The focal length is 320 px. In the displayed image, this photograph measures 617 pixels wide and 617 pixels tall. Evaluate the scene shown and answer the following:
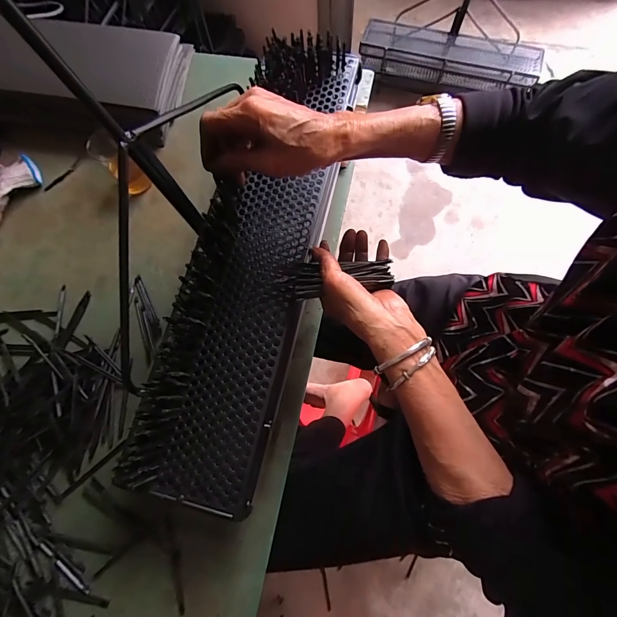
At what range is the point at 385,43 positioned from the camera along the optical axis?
1.165 meters

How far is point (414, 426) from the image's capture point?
289mm

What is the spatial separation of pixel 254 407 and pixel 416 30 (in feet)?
4.745

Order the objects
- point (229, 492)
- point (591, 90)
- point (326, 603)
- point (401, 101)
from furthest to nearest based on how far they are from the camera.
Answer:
1. point (401, 101)
2. point (326, 603)
3. point (229, 492)
4. point (591, 90)

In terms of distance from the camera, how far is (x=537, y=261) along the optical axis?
1012 mm

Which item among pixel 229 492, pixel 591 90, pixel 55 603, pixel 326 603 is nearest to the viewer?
pixel 591 90

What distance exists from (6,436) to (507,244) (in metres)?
1.281

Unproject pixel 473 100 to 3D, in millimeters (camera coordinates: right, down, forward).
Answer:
(164, -206, 320)

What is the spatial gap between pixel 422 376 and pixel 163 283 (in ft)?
1.320

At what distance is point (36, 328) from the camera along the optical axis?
0.488m

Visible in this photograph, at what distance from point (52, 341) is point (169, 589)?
1.220 feet

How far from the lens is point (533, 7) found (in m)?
1.335

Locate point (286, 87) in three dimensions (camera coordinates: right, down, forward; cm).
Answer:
(-2.9, -28.5, 41.6)

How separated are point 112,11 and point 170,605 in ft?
4.302

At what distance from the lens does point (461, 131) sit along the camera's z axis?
12.61 inches

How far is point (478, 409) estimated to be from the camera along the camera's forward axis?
1.147ft

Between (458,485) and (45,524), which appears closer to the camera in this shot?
(458,485)

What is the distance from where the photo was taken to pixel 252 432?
34.7 centimetres

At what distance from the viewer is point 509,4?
1.311 meters

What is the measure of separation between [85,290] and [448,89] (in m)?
1.405

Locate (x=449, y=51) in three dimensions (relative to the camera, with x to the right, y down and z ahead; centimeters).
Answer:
(49.8, -91.0, 114.1)

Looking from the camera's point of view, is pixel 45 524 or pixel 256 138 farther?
pixel 45 524

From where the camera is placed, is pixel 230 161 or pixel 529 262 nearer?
pixel 230 161
